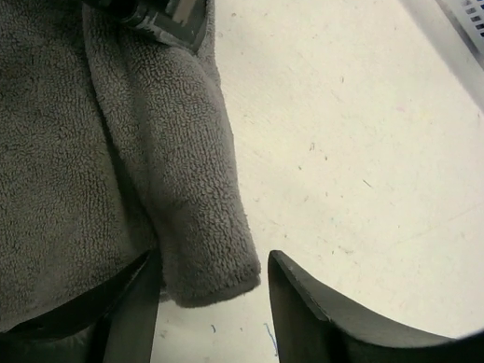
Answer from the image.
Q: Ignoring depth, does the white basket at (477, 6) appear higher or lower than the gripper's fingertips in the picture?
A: Higher.
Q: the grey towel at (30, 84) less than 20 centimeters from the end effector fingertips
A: Yes.
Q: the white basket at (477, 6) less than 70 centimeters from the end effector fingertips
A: Yes.
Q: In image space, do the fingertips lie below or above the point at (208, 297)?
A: Above.
